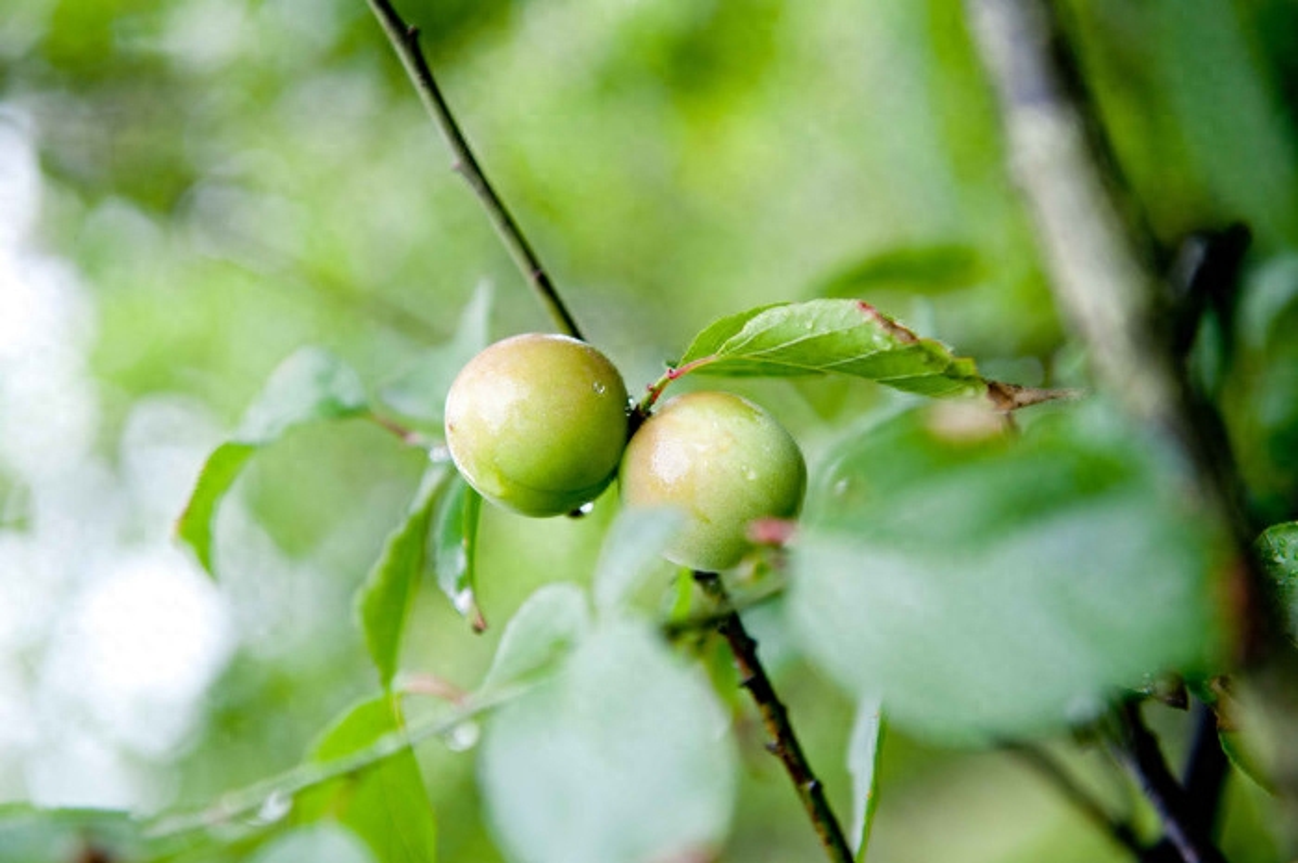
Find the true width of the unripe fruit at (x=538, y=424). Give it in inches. Close to 1.2 inches.
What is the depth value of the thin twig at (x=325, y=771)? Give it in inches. 8.4 inches from the camera.
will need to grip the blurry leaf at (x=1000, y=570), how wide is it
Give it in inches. Approximately 1.3 inches.
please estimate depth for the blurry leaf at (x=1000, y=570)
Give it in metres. The depth is 0.168 metres.
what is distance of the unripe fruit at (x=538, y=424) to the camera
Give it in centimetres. It's 25.2 centimetres away.
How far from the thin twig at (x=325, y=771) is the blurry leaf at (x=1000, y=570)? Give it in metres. Roughly 0.103 metres.
